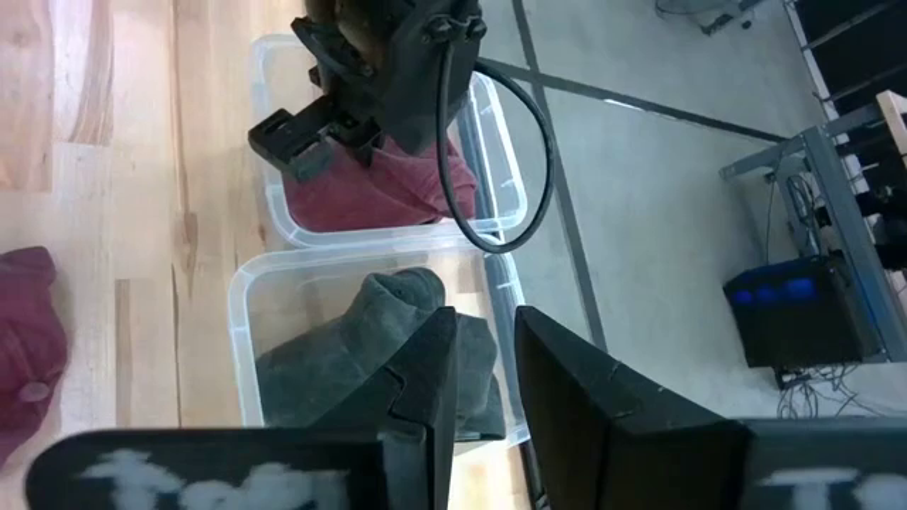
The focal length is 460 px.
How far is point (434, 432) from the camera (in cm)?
6.4
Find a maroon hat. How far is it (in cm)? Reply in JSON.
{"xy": [33, 337], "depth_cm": 34.0}
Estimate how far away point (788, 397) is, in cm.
258.7
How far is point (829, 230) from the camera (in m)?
2.64
